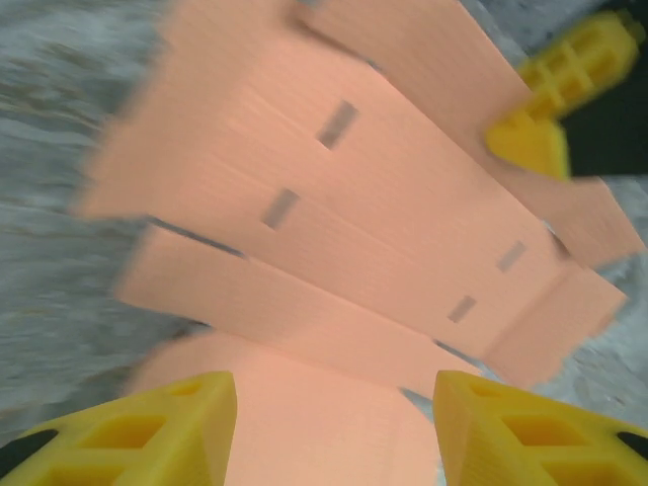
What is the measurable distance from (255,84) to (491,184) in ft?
0.436

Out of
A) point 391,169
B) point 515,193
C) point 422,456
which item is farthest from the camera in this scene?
point 422,456

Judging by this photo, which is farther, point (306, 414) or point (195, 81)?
point (306, 414)

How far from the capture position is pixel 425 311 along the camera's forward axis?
0.805 feet

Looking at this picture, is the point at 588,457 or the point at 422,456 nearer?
the point at 588,457

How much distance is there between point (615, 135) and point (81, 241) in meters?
0.284

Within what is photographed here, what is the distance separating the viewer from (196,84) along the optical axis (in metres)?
0.144

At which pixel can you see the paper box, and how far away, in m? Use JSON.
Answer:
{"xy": [334, 233], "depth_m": 0.199}

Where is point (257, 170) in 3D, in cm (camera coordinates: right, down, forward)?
(-3.1, -3.1, 17.1)

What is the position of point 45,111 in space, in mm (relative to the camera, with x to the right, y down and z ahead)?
(-196, -91, 271)

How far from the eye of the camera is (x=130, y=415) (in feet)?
0.232

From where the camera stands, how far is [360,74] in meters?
0.162

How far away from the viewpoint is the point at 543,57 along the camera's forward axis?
172mm

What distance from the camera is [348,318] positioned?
22.8 cm

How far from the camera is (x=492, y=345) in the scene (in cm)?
27.9

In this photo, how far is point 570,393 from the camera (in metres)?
0.342

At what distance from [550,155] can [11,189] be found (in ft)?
0.983

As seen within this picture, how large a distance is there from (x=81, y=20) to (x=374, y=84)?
0.284 m
